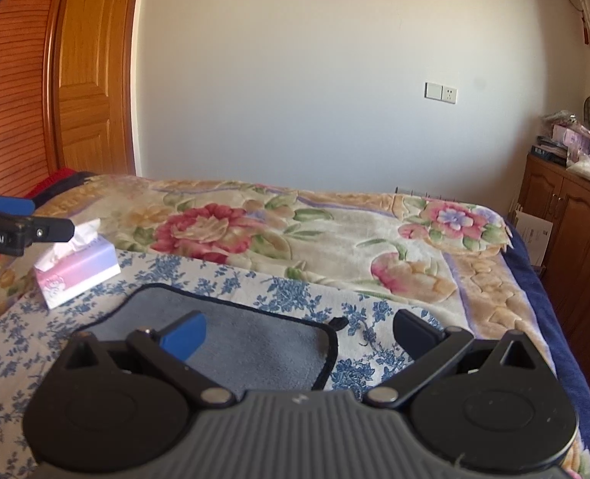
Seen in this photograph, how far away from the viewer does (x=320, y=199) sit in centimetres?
69.1

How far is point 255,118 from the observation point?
1337mm

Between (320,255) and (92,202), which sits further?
(92,202)

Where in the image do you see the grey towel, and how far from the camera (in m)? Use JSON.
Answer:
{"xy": [238, 339], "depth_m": 0.280}

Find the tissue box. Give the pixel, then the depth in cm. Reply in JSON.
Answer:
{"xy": [79, 268], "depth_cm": 32.1}

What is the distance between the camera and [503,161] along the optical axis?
1083mm

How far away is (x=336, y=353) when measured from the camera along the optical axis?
26.1cm

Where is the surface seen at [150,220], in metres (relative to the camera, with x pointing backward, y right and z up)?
(-0.610, -0.341, 0.046)

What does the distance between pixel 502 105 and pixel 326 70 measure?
87.3 cm

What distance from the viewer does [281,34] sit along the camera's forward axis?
1.110 meters

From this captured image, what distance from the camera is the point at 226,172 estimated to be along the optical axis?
151.2 cm

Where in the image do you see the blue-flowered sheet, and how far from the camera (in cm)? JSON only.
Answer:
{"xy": [284, 293], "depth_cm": 36.5}

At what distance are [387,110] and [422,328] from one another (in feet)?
4.251

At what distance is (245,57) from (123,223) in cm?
107.4

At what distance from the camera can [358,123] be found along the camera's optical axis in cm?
123.1

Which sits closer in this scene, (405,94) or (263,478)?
(263,478)

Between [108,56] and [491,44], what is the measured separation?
79.58 inches

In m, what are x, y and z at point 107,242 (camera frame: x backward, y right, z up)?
(-0.369, -0.289, -0.003)

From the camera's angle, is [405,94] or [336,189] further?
[336,189]

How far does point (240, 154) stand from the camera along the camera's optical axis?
1445 millimetres
